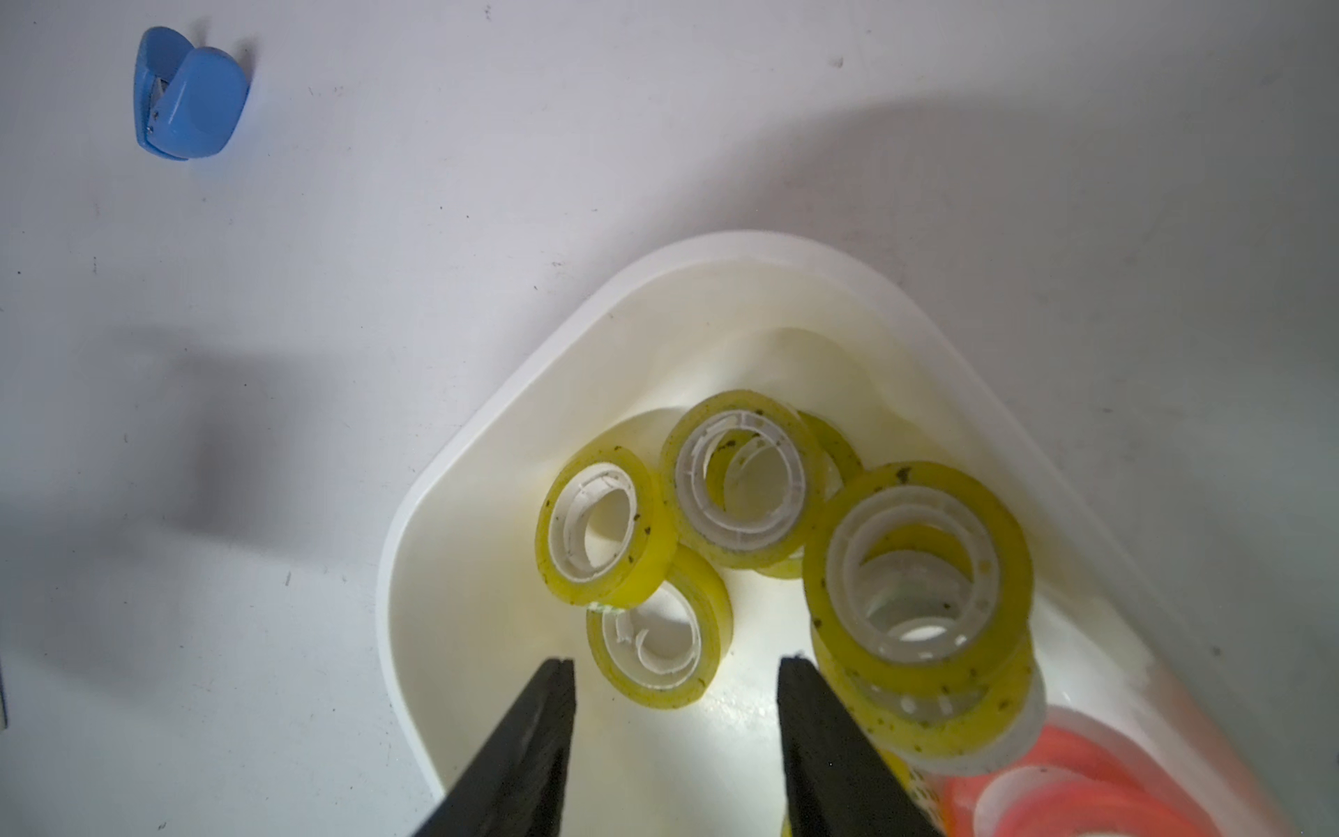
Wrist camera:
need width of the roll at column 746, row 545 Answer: Approx. 1.7 inches
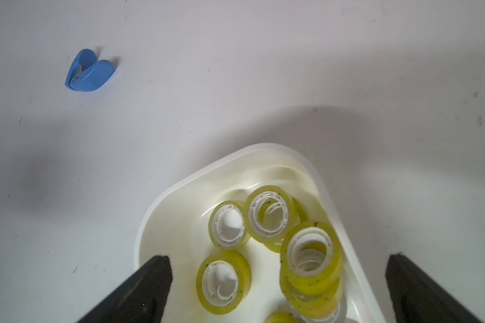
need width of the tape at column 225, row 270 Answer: Approx. 2.0 inches
